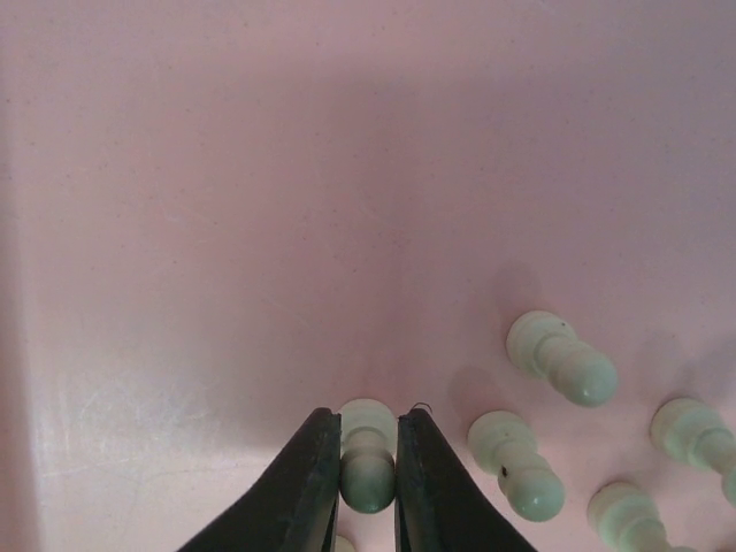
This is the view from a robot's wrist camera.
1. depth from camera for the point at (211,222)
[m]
About 0.101 m.
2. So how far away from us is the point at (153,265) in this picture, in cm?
Close to 10.2 cm.
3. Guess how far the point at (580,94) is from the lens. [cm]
Approximately 10.3 cm.
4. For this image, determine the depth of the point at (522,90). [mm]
I'd say 101 mm.
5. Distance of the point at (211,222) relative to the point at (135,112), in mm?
It's about 28 mm.
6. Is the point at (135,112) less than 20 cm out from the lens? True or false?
true
